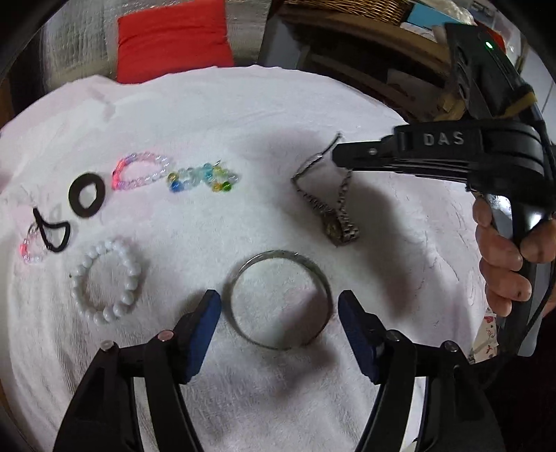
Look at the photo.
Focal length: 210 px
> the depth at the watch at pixel [330, 212] (centimeters)?
17.3
> How far away does the white towel at pixel [264, 115] sit from the point where this was shot (centimeters)?
24.5
> Which is the more distant of the surface at [206, 367] and the surface at [244, 124]?
surface at [244, 124]
